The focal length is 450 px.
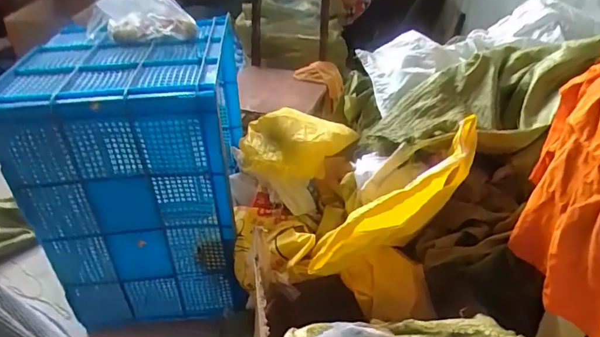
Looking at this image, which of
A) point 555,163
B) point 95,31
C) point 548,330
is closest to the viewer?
point 555,163

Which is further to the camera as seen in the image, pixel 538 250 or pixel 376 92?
pixel 376 92

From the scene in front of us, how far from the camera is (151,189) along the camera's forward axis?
103.7 centimetres

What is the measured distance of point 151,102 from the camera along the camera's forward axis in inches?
36.38

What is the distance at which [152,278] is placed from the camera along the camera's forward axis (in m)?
1.19

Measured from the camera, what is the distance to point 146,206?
106.6 centimetres

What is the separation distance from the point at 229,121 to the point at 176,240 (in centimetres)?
48.7

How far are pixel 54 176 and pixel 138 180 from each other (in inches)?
6.83

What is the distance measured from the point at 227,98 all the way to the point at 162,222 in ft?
1.64

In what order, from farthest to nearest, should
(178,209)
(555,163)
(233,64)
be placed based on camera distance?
1. (233,64)
2. (178,209)
3. (555,163)

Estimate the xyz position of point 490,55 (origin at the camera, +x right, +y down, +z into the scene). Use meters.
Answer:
(0.519, -0.307, 1.210)

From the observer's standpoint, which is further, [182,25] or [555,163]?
[182,25]

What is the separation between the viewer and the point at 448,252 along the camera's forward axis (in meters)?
1.02

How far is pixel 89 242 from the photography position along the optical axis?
3.578ft

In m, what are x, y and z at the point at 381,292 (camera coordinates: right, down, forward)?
(0.201, 0.305, 1.104)

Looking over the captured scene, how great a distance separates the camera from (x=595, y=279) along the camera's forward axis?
793mm

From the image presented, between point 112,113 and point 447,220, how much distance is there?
844mm

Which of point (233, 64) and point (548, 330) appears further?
point (233, 64)

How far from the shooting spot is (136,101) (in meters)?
0.92

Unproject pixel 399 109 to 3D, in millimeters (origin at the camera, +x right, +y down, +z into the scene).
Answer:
(276, -164, 1231)

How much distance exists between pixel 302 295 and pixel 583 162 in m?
0.63

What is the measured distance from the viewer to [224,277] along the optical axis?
1.20 meters

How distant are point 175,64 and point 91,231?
0.45 metres
